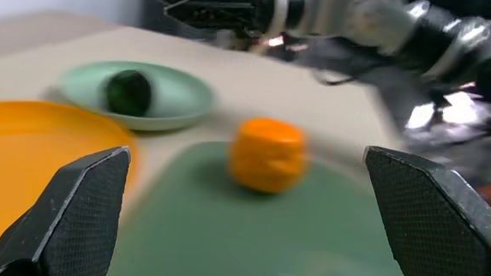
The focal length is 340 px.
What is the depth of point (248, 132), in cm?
28.9
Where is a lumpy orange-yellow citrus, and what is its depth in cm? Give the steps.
Location: (269, 157)
Edge pixels: (232, 143), (306, 168)
Apparent size = sqrt((306 - 232)^2 + (168 - 143)^2) = 78 px
Physical size ≈ 7.0 cm
Distance from the camera = focal length * physical size / apparent size = 340 * 7.0 / 78 = 30.5 cm
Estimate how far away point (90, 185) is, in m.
0.074
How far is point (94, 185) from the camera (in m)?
0.076
